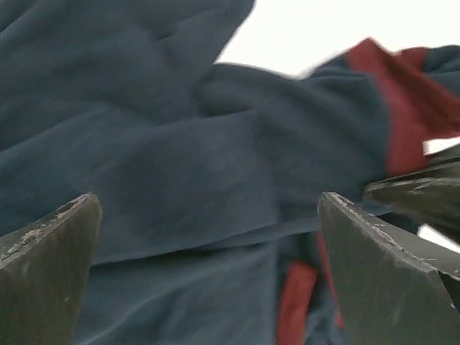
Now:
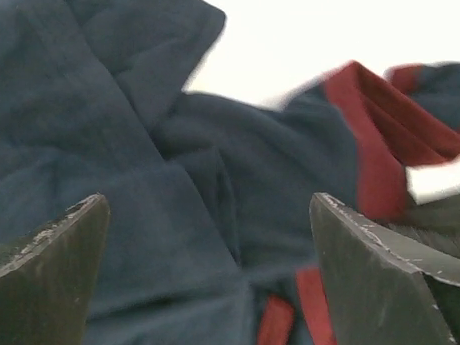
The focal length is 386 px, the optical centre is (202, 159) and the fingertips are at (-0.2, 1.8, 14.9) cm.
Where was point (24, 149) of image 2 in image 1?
[69, 102]
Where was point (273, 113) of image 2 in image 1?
[304, 82]
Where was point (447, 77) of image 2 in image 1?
[450, 59]
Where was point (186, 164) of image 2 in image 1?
[227, 122]
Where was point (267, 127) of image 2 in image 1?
[301, 93]
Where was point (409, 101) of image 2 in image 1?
[423, 75]
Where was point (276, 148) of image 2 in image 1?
[308, 112]
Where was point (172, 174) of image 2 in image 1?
[214, 131]
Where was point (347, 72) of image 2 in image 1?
[365, 46]
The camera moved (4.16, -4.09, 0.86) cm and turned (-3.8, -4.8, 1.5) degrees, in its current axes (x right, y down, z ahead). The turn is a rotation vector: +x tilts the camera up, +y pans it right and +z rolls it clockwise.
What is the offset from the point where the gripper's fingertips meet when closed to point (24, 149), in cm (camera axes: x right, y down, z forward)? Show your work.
In image 1: (69, 102)
Lens distortion: small
With the camera's turn undone = (69, 102) rotated by (3.8, 4.8, -1.5) degrees = (101, 80)
Shift in x = 101 − 24 = 77 px
Pixels from centre = 101 − 202 = -101 px
Depth = (focal length × move right − pixels from centre × move ahead) ÷ shift = (386 × 4.16 − (-101) × 0.86) ÷ 77 = (1605.76 − (-86.86)) ÷ 77 = 1692.62 ÷ 77 = 22.0 cm
Right of the camera = (x − centre x) × depth ÷ focal length = (24 − 202) × 22.0 ÷ 386 = -10.1 cm
Down from the camera = (y − centre y) × depth ÷ focal length = (149 − 159) × 22.0 ÷ 386 = -0.6 cm
Offset = (right, down, depth) − fingertips = (-10.1, -0.6, 22.0) − (-0.2, 1.8, 14.9) = (-9.9, -2.4, 7.1) cm
Between the fingers? no
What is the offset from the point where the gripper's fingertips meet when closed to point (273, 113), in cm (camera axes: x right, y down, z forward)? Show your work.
In image 1: (304, 82)
Lens distortion: small
With the camera's turn undone = (304, 82) rotated by (3.8, 4.8, -1.5) degrees = (339, 49)
Shift in x = 339 − 273 = 66 px
Pixels from centre = 339 − 202 = 137 px
Depth = (focal length × move right − pixels from centre × move ahead) ÷ shift = (386 × 4.16 − 137 × 0.86) ÷ 66 = (1605.76 − 117.82) ÷ 66 = 1487.94 ÷ 66 = 22.5 cm
Right of the camera = (x − centre x) × depth ÷ focal length = (273 − 202) × 22.5 ÷ 386 = 4.1 cm
Down from the camera = (y − centre y) × depth ÷ focal length = (113 − 159) × 22.5 ÷ 386 = -2.7 cm
Offset = (right, down, depth) − fingertips = (4.1, -2.7, 22.5) − (-0.2, 1.8, 14.9) = (4.3, -4.5, 7.6) cm
Between the fingers? no
